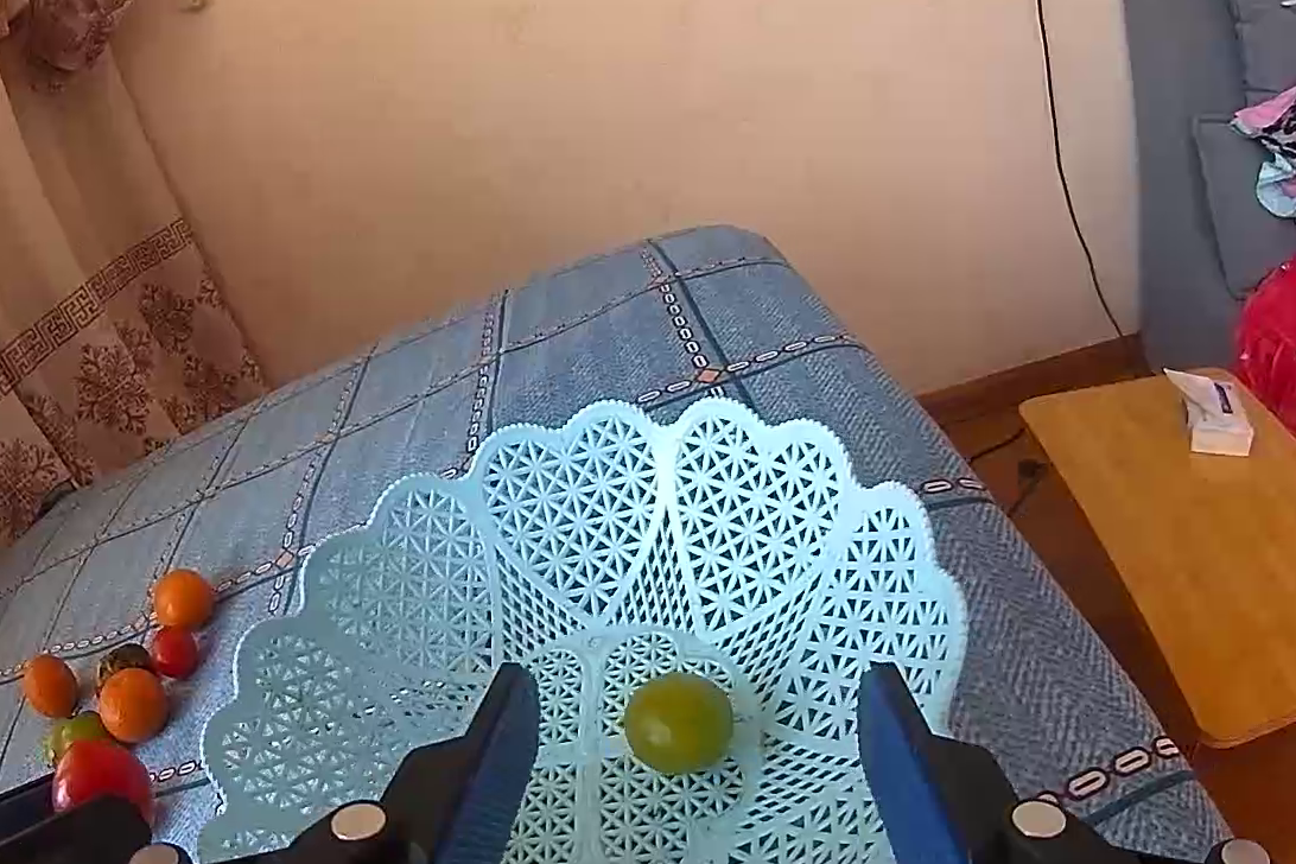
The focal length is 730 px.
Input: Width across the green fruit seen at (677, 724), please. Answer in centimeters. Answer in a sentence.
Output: The span of the green fruit seen at (677, 724) from edge to edge is 2.9 centimeters.
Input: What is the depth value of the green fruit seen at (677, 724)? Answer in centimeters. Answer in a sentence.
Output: The distance between the lens and the green fruit seen at (677, 724) is 18.3 centimeters.
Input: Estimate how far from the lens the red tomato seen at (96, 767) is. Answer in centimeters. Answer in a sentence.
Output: The depth of the red tomato seen at (96, 767) is 11.6 centimeters.
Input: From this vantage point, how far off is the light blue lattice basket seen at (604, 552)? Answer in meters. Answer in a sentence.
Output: Relative to the camera, the light blue lattice basket seen at (604, 552) sits at a depth of 0.263 meters.
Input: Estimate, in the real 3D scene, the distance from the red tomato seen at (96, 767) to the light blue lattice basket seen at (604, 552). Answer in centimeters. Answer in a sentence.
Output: A string stretched from the red tomato seen at (96, 767) to the light blue lattice basket seen at (604, 552) would measure 18.4 centimeters.
